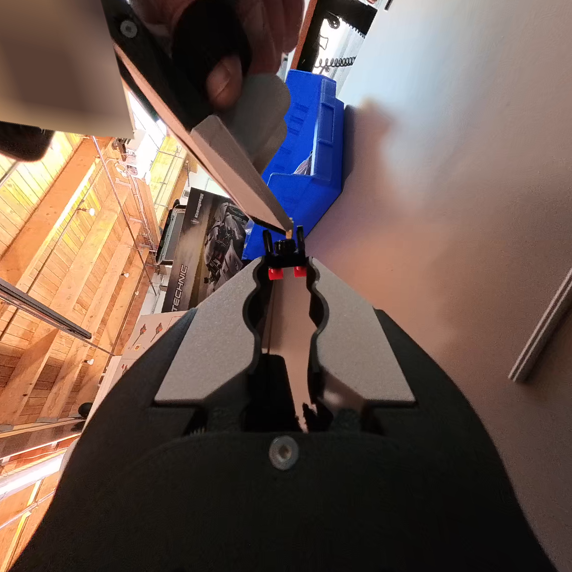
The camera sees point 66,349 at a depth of 4.577 meters.
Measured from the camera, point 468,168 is 0.154 meters away.
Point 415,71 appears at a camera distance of 0.231 meters.
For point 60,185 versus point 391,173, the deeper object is point 60,185.
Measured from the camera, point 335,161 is 0.341 meters away.
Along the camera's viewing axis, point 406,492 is 0.044 meters out.
